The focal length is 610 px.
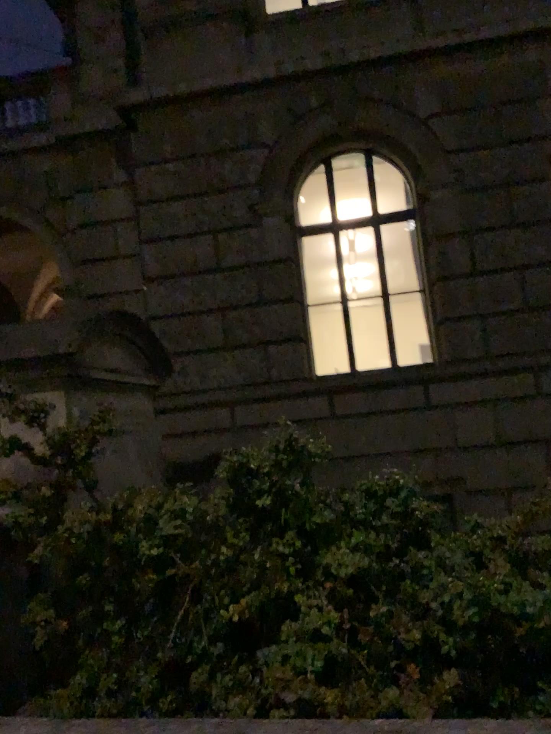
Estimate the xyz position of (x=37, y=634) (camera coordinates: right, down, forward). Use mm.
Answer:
(-943, 1094, 2443)

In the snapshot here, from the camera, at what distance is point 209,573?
155cm

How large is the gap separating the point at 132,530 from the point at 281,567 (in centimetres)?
39

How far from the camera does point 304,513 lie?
1625mm

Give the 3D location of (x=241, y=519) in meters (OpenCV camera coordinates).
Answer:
(-0.09, 0.43, 1.67)

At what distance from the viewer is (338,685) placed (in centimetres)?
131

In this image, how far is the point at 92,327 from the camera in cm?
407

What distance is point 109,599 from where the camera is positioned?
212 centimetres

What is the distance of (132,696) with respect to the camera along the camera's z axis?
1776mm

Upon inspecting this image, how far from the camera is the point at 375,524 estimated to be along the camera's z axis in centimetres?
177

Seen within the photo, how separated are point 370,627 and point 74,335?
9.47 ft

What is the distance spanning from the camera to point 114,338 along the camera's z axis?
4328 mm

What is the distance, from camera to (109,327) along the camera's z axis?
14.0ft

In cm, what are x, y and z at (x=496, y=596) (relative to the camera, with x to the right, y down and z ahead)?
(47, 50, 129)
